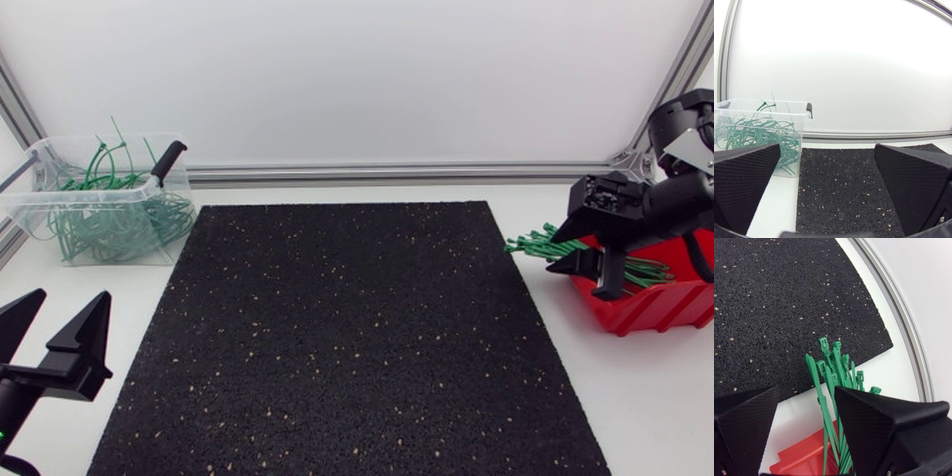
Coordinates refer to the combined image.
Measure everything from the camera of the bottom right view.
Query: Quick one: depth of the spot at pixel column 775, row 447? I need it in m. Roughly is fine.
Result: 0.19 meters
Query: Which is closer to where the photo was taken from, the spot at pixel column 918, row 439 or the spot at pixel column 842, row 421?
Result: The spot at pixel column 918, row 439
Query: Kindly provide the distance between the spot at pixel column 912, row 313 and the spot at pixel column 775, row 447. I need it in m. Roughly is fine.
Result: 0.46 meters
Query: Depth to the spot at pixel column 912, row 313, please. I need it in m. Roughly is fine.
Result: 0.39 meters
